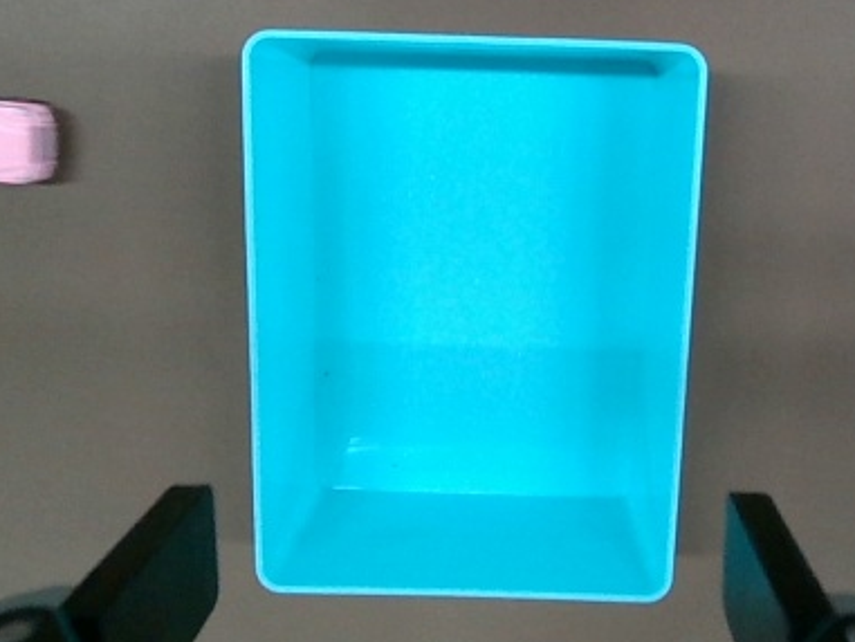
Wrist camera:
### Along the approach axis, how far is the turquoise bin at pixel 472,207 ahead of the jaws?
About 40.0 cm

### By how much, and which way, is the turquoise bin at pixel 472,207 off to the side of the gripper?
Left by 2.6 cm

